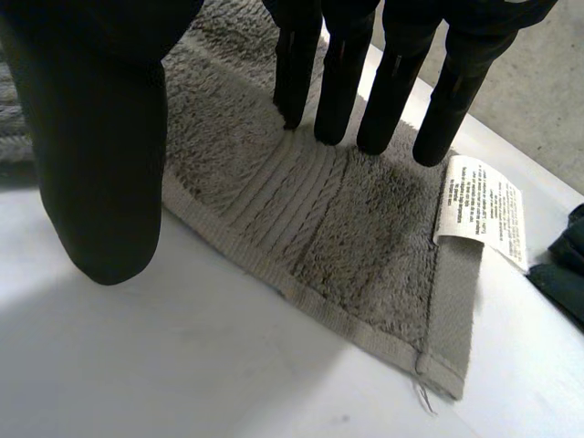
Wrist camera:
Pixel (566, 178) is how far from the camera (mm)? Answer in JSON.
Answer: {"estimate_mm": 521}
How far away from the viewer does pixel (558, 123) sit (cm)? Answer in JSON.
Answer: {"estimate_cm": 50.6}
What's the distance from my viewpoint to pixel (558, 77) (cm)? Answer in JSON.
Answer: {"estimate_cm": 49.1}
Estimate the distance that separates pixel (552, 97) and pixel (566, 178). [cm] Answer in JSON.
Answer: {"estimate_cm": 11.9}
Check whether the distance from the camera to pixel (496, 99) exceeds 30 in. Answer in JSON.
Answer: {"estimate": false}
